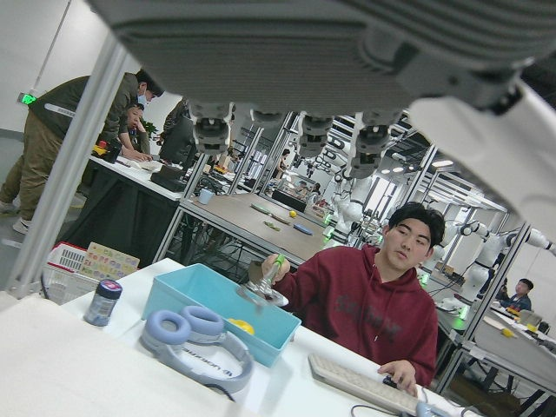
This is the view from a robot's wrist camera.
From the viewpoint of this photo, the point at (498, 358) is 88 inches away.
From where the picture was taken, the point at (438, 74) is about 3 inches away.
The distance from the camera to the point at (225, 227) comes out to 92 inches.
